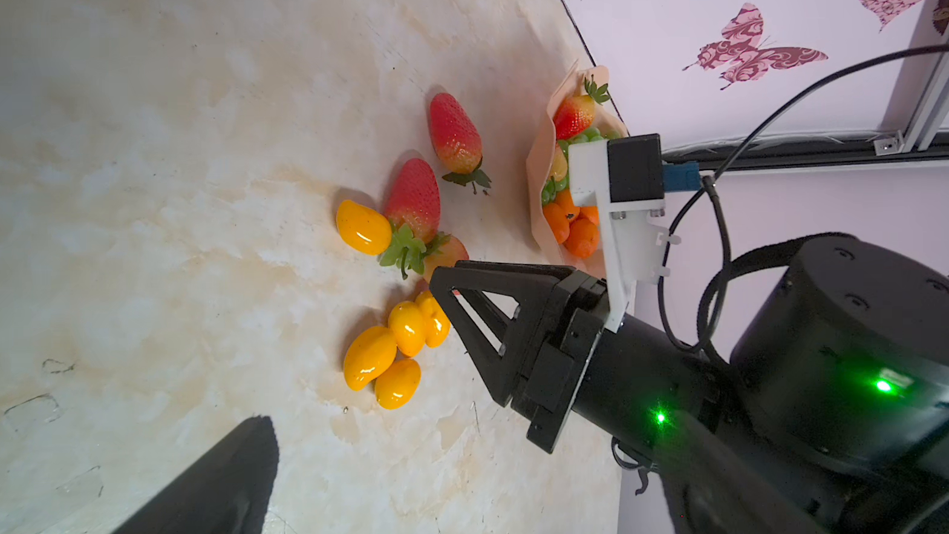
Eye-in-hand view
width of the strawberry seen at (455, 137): 3.7 centimetres
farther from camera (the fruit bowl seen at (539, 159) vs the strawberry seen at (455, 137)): The fruit bowl
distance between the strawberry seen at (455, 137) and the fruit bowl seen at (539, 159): 10.1 centimetres
